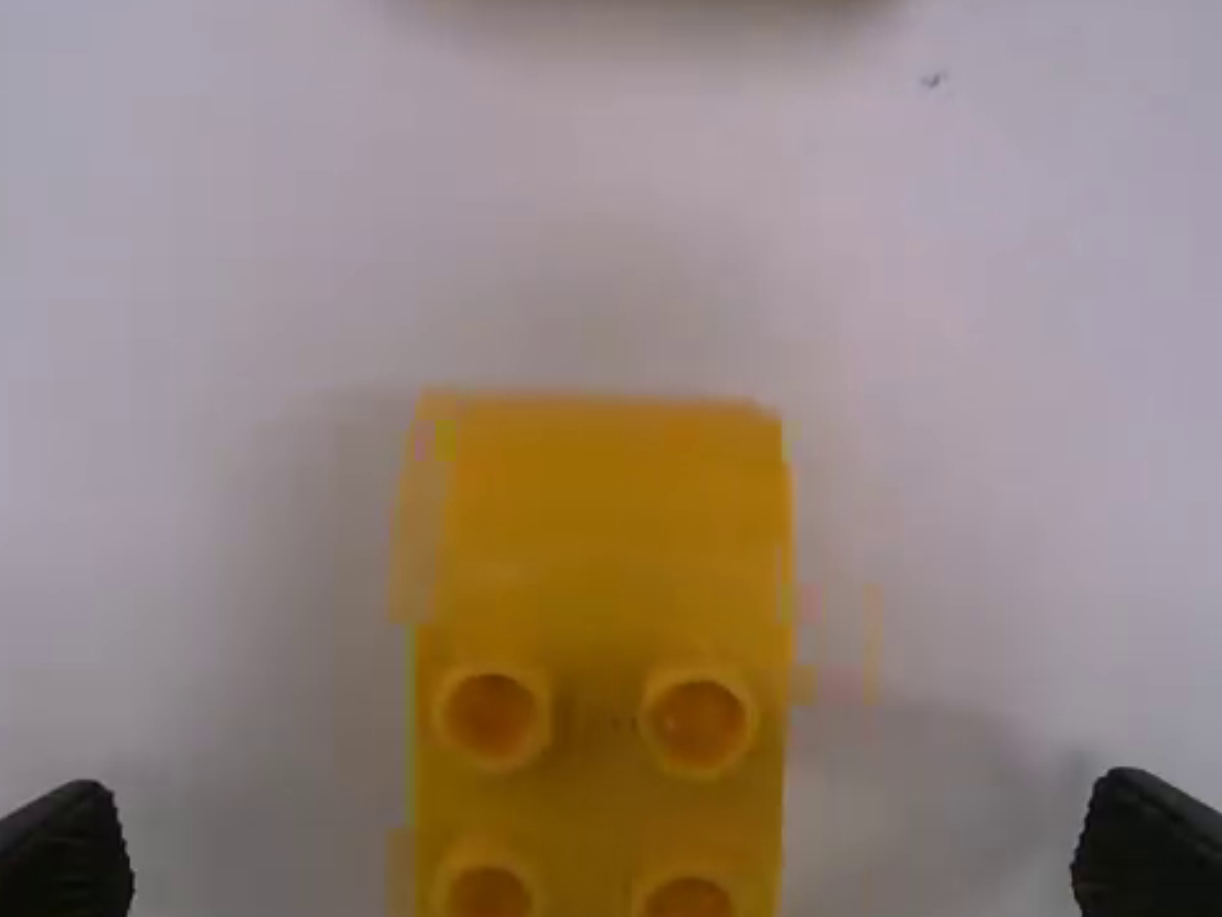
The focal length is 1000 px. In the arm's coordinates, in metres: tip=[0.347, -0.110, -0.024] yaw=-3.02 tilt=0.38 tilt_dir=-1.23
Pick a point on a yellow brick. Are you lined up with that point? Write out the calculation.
Yellow brick: pixel (602, 536)
Where the gripper would land: (604, 831)
Offset right in the picture ≈ 0.001 m
Offset up in the picture ≈ 0.030 m
Picture right, in the arm's axes = (cos(yaw), sin(yaw)) = (cos(-3.02), sin(-3.02)) = (-0.993, -0.121)
Picture up, in the arm's axes = (-sin(yaw), cos(yaw)) = (0.121, -0.993)
Move = offset right × picture right + offset up × picture up = 0.001 × (-0.993, -0.121) + 0.030 × (0.121, -0.993) = (0.003, -0.030) m
Target = tip + move = (0.347, -0.110) + (0.003, -0.030) = (0.350, -0.140) m
Length of the move = √(0.003² + (-0.030)²) = 0.030 m
Lined up (within 0.02 m)? 0.030 ≥ 0.02, so no
